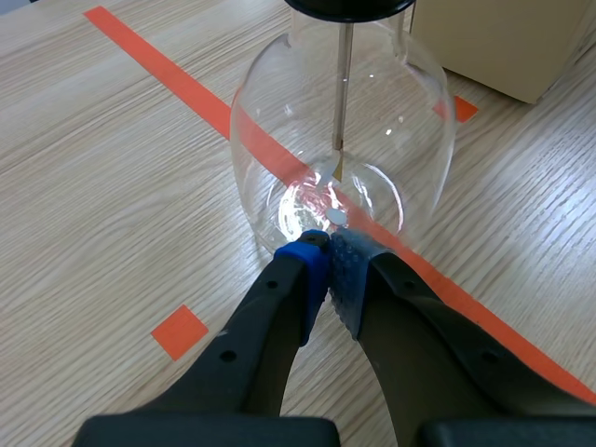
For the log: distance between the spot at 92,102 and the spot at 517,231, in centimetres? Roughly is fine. I get 30 centimetres.
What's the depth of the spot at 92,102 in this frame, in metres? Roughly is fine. That's 0.27 metres.
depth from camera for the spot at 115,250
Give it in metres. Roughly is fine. Roughly 0.20 metres.
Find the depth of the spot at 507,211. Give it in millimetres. Roughly 196 millimetres from the viewpoint.
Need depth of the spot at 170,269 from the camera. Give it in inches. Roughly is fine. Maybe 8 inches.
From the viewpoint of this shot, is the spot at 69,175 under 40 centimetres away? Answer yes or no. Yes
